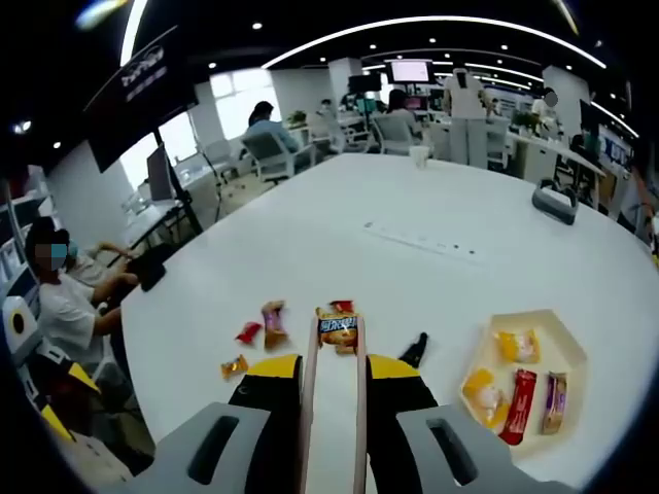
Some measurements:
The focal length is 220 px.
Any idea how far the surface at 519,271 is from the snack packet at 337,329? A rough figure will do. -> Roughly 15 in in a straight line.
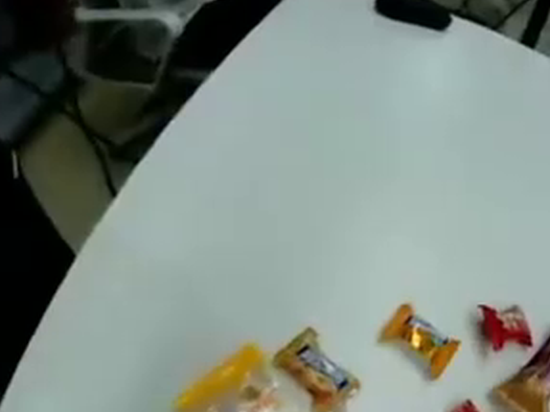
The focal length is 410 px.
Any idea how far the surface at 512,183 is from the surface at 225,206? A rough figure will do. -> Roughly 9 in in a straight line.
